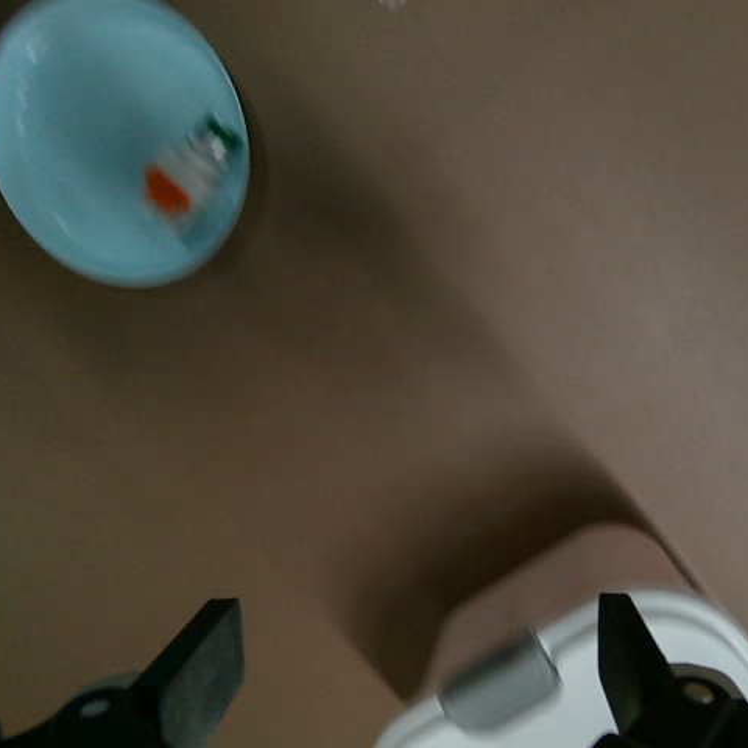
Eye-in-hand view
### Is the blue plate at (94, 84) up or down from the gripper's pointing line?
up

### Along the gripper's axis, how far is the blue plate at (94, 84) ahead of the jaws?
26.8 centimeters

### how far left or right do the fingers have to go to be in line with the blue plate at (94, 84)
24.2 centimeters to the left

